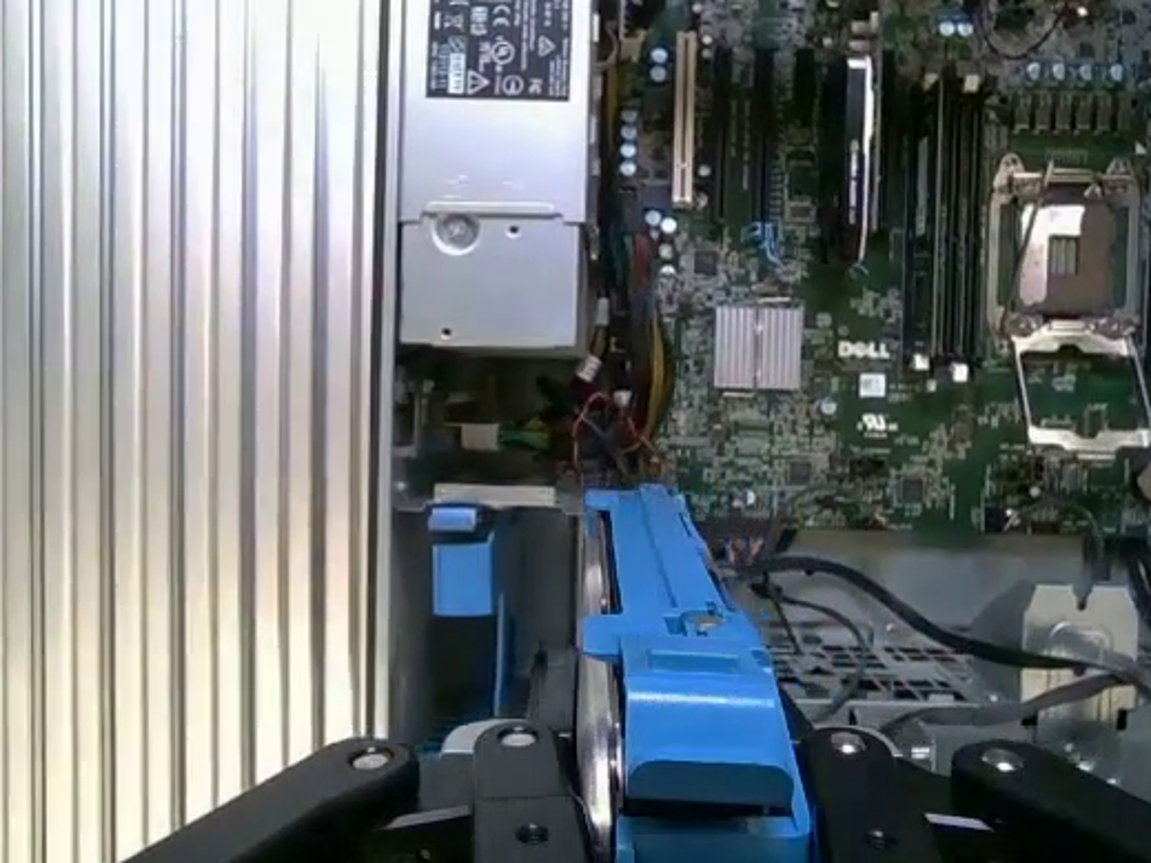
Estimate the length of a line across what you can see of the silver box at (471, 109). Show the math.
Actual size ≈ 6.5 cm
Opposite edges: (399, 107), (585, 113)
Apparent size = sqrt((585 - 399)^2 + (113 - 107)^2) = 186 px
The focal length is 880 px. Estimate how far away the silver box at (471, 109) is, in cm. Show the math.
Depth = focal length * actual size / apparent size = 880 * 6.5 / 186 = 30.8 cm
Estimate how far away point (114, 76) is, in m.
0.481
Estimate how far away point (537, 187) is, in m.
0.309
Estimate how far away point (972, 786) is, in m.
0.098
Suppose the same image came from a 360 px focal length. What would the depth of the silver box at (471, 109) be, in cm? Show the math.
Depth = focal length * actual size / apparent size = 360 * 6.5 / 186 = 12.6 cm
